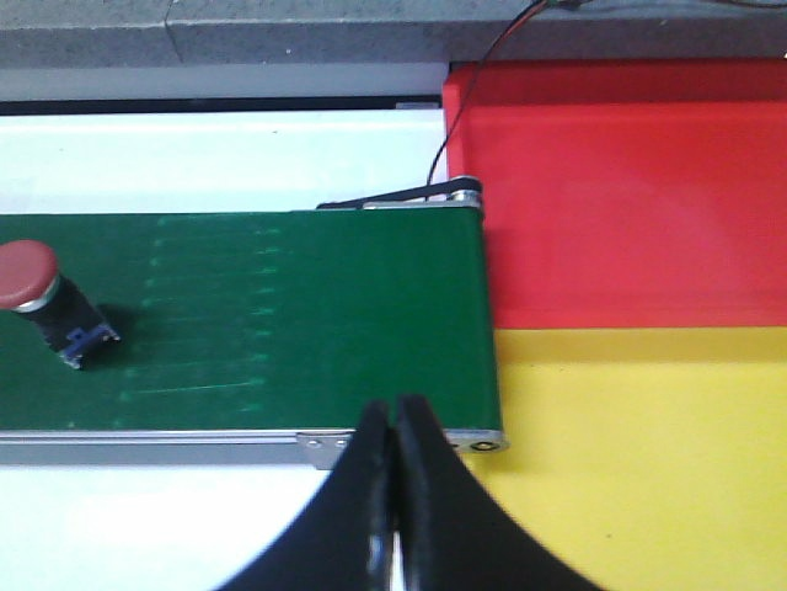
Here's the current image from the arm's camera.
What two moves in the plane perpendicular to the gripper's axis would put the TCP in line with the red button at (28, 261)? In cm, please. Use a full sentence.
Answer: The sideways and vertical offset from the gripper's axis to the red button at (28, 261) is 18.5 centimetres to the left and 2.8 centimetres down.
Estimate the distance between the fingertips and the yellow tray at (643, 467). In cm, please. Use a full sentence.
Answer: The gap from the gripper tips to the yellow tray at (643, 467) is around 31.0 centimetres.
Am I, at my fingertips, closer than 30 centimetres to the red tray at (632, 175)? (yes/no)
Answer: no
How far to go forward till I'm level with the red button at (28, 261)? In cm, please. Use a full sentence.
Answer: Ignoring sideways offset, the red button at (28, 261) is ahead of the fingertips along the gripper's axis by 19.2 centimetres.
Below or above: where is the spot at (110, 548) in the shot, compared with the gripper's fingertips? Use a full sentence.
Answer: In the shot, the spot at (110, 548) is below the gripper's fingertips.
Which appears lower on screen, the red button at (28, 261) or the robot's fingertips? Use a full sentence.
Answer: In the photo, the robot's fingertips appear lower than the red button at (28, 261).
